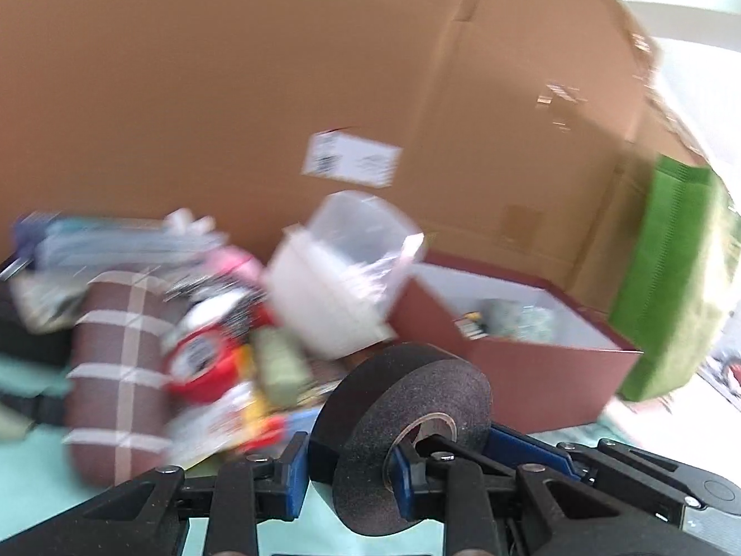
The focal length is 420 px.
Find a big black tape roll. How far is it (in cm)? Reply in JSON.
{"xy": [410, 389], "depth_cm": 12.8}
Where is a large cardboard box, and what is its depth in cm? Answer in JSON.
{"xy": [125, 88], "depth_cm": 25.3}
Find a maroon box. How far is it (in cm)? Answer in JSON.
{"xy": [562, 384], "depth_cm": 34.3}
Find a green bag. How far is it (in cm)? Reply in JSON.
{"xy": [670, 308], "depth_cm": 45.5}
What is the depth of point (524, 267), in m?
0.52
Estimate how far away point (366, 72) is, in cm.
31.1
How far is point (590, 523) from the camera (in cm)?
6.5
